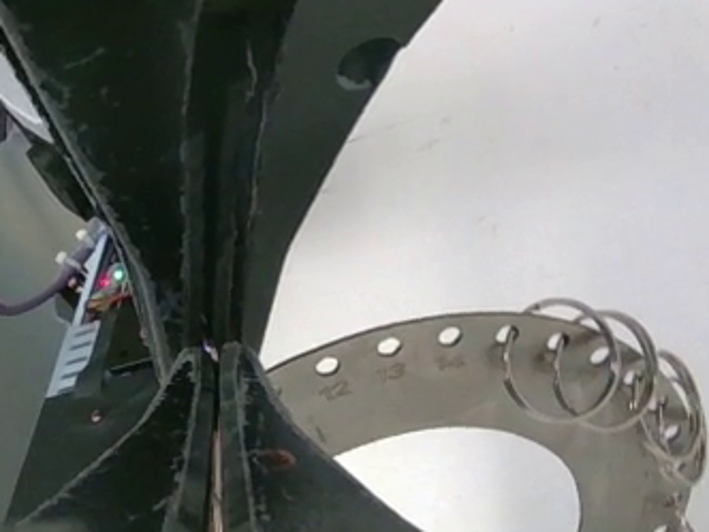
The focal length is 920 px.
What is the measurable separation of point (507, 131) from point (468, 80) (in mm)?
62

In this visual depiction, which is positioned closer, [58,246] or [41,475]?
[41,475]

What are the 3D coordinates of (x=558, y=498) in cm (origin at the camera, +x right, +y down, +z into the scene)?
(7.7, 8.9, 36.8)

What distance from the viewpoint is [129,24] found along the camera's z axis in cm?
8.3

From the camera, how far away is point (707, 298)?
40.3cm

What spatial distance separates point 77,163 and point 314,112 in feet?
0.097

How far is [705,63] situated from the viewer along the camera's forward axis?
502 millimetres

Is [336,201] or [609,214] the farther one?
[336,201]

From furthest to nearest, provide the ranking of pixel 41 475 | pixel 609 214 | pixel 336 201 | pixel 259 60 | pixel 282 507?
pixel 336 201, pixel 41 475, pixel 609 214, pixel 259 60, pixel 282 507

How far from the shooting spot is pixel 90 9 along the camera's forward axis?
7.8cm

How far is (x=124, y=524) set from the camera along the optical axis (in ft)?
0.251

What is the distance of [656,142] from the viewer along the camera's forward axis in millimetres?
476

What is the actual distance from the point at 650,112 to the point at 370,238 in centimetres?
15.7

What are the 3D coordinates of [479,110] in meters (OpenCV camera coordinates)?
(0.071, -0.092, 0.555)

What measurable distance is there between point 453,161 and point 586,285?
0.425 feet

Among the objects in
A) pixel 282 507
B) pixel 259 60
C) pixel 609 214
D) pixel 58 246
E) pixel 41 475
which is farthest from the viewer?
pixel 58 246

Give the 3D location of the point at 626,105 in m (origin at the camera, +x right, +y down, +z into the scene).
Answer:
(0.141, -0.084, 0.506)

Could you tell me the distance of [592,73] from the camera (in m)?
0.533

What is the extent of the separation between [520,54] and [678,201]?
17.0 centimetres

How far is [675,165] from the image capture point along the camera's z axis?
46.1cm

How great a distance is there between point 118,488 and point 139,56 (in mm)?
42

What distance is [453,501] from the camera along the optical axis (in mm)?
385
